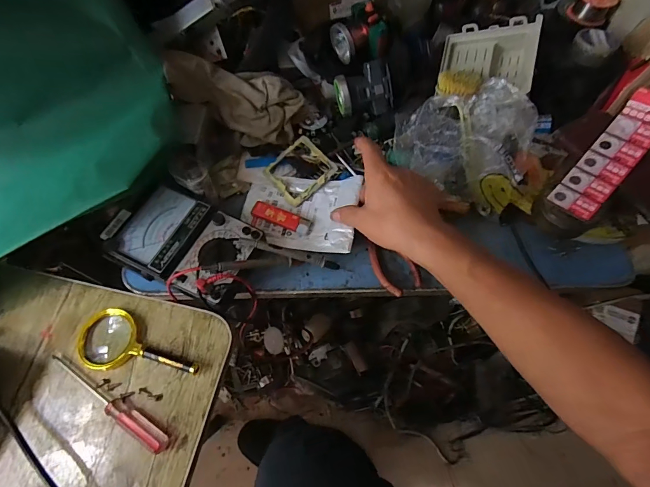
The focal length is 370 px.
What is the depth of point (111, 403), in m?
0.39
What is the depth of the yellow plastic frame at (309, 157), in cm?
52.3
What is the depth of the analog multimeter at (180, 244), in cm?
45.9
